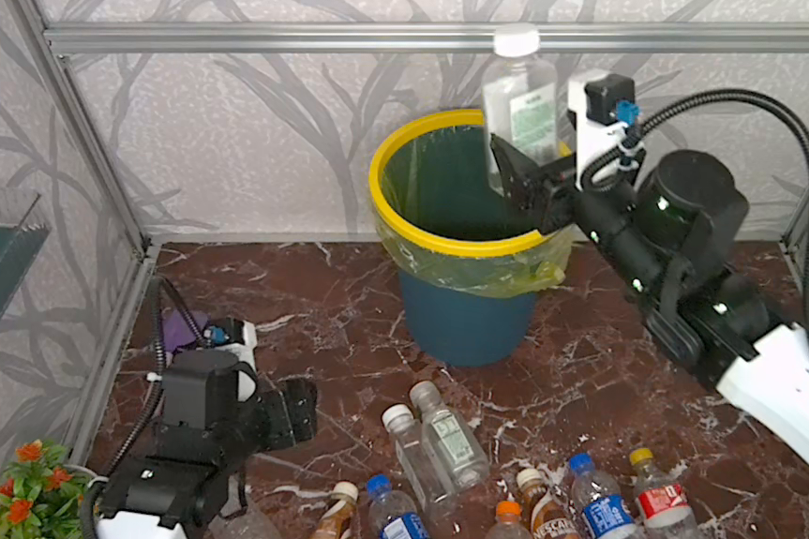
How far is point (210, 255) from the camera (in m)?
1.23
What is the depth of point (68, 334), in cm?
107.1
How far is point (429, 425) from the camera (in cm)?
94.2
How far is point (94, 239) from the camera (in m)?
1.16
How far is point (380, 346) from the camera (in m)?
1.10
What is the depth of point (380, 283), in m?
1.18
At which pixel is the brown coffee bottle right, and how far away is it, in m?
(556, 531), 0.840 m
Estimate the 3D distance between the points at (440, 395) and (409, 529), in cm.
23.0
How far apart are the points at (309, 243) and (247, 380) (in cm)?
63.9
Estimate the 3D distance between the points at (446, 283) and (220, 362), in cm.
34.1
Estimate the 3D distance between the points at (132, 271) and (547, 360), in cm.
76.9
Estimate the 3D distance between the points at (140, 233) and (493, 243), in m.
0.74
